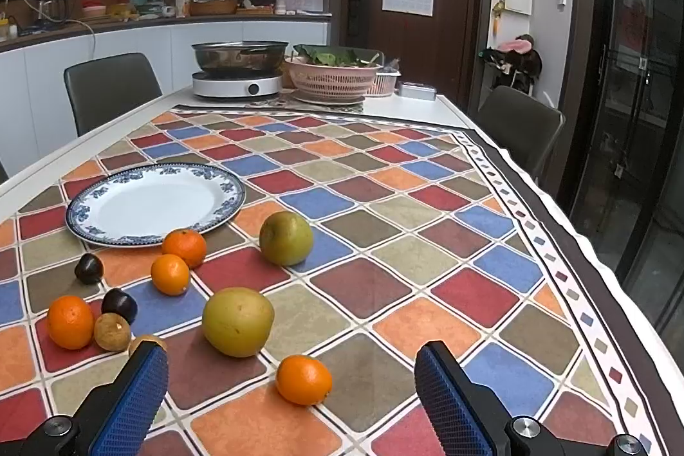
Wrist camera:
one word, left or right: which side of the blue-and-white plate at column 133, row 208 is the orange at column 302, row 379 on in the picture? right
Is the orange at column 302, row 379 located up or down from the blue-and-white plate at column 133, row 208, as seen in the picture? down
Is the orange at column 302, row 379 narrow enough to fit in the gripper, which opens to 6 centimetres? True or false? true
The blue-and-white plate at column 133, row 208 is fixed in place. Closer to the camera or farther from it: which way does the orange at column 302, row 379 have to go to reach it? farther
